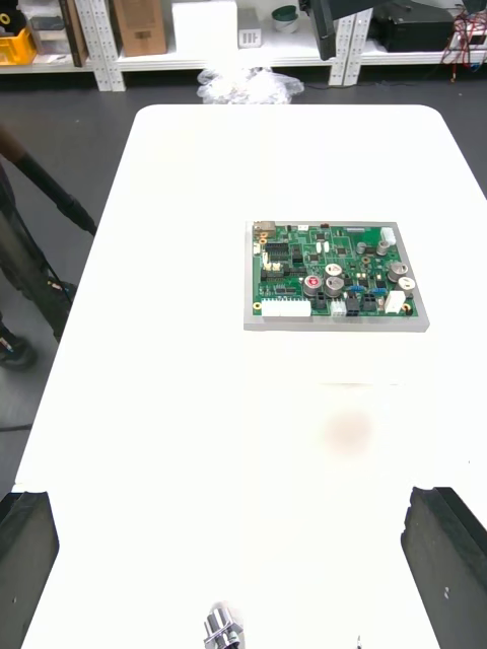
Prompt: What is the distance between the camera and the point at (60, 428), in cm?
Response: 50.9 cm

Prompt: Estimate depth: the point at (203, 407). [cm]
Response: 52.8 cm

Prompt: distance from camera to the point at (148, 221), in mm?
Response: 740 mm

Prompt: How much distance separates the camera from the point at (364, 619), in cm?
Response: 39.5 cm

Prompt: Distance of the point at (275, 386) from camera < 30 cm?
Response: no

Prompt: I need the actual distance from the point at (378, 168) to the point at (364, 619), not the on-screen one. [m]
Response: 0.780 m

